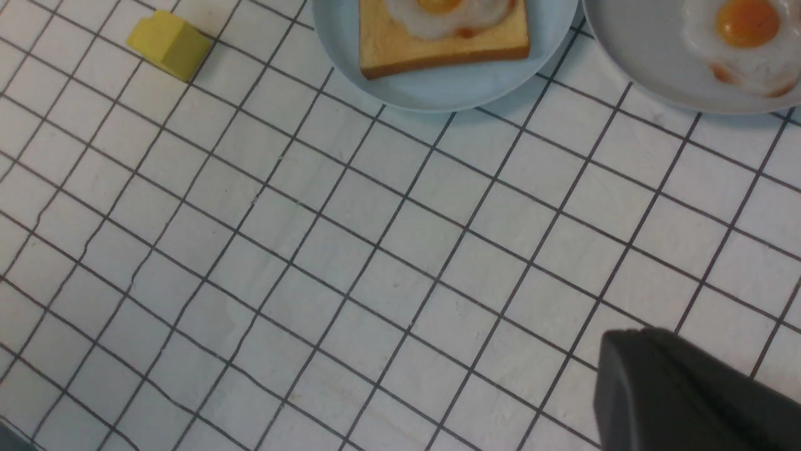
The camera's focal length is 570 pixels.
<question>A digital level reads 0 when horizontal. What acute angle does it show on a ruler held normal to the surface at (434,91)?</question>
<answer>85°</answer>
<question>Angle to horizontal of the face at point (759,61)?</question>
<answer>5°</answer>
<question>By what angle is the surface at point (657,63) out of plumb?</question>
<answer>86°</answer>
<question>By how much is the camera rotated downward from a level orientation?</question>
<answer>74°</answer>
